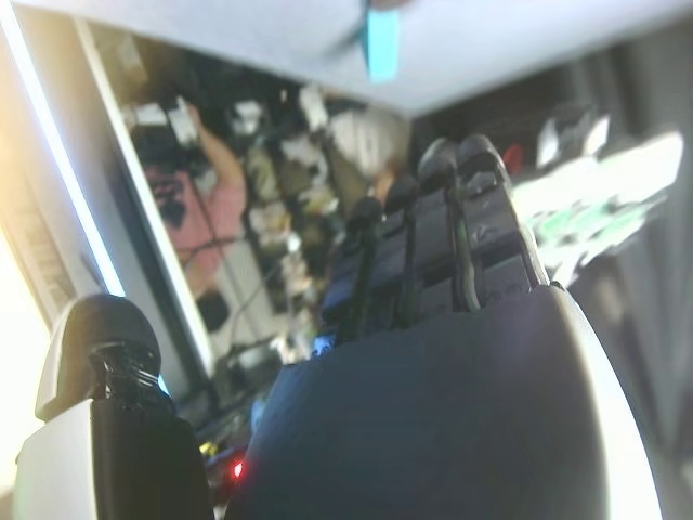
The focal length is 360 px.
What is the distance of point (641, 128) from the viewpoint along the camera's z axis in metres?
0.65

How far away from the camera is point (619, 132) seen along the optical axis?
26.42 inches
